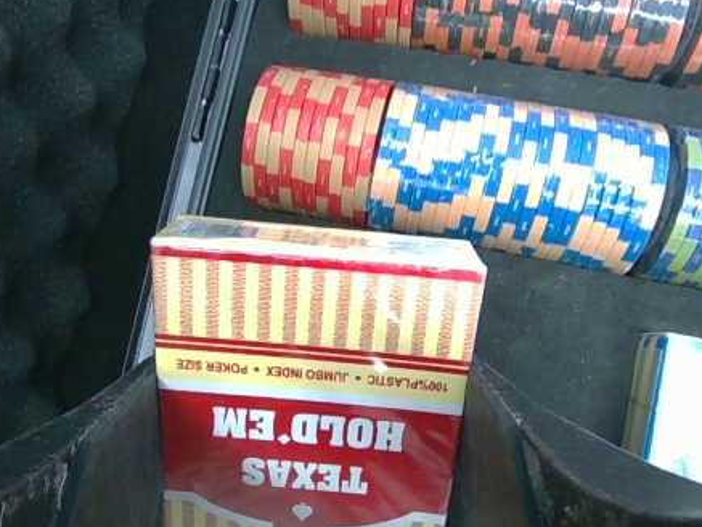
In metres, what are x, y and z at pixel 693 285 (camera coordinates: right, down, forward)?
(0.085, 0.005, 0.157)

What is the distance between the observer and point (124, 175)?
172 mm

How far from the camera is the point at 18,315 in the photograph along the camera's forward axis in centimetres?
15.0

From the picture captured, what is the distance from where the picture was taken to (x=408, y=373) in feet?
0.412

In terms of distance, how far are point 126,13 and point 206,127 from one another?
37 mm

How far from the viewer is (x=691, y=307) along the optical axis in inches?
6.22

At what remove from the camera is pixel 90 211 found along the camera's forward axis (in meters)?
0.166

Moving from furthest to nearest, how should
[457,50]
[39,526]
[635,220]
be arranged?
[457,50], [635,220], [39,526]

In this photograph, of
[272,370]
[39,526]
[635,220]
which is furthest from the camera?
[635,220]

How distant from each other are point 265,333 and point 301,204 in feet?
0.179

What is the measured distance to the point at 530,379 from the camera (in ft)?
0.521

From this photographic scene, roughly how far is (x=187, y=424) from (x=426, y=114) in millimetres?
91

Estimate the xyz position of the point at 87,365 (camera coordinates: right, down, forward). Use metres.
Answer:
(-0.070, 0.027, 0.164)

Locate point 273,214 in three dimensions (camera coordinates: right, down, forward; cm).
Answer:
(-2.1, -1.3, 17.5)

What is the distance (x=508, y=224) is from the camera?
6.15 inches

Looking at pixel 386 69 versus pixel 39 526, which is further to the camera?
pixel 386 69

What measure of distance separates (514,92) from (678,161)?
1.77 inches

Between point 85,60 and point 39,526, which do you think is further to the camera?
point 85,60

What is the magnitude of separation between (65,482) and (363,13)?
0.138m

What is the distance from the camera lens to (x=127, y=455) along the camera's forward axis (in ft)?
0.356

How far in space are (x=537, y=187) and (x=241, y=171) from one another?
74 millimetres

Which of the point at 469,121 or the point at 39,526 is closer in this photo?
the point at 39,526

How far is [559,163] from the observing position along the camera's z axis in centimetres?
15.0
